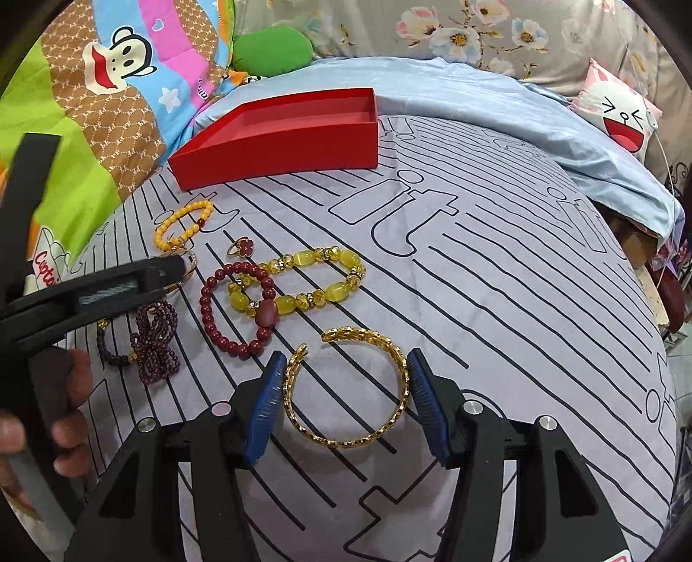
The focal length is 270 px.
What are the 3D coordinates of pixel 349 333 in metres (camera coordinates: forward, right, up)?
(0.139, 0.001, -0.022)

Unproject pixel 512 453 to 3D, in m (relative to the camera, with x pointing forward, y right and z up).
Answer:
(0.058, 0.050, -0.049)

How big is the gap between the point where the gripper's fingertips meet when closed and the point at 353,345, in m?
0.013

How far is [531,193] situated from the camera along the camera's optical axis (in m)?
0.218

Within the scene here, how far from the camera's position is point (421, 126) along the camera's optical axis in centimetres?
33.6

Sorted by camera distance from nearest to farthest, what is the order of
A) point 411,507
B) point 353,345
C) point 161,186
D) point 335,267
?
point 411,507 → point 353,345 → point 335,267 → point 161,186

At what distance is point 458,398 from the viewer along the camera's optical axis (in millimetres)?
80

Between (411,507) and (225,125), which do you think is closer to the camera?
(411,507)

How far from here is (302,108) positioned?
1.277 ft

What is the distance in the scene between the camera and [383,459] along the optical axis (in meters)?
0.101

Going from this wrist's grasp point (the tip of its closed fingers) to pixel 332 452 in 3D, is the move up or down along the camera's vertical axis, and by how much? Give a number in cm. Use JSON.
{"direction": "down", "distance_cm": 3.6}

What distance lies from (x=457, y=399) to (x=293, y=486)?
0.266 feet

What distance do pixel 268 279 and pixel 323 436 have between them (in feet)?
0.304

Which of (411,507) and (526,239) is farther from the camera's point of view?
(526,239)

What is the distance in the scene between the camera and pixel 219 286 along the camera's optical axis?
0.563 feet

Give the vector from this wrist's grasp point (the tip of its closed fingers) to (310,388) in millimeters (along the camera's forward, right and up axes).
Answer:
(-3, -19, -12)

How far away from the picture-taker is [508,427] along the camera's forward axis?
6.6cm

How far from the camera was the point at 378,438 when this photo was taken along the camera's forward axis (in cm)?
10.8

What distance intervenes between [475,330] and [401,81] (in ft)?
2.052

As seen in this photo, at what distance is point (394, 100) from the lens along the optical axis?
1.199 feet

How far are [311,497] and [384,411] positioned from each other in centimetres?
5.4

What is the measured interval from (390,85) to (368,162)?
36.2cm

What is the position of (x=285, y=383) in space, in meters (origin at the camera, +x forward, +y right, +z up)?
(0.118, -0.029, -0.043)

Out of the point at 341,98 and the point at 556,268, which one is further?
the point at 341,98

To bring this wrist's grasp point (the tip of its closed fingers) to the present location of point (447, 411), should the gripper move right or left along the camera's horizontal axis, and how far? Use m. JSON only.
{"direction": "right", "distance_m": 0.030}

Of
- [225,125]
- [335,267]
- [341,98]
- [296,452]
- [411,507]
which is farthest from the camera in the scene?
[341,98]

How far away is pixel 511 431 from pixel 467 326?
7.9cm
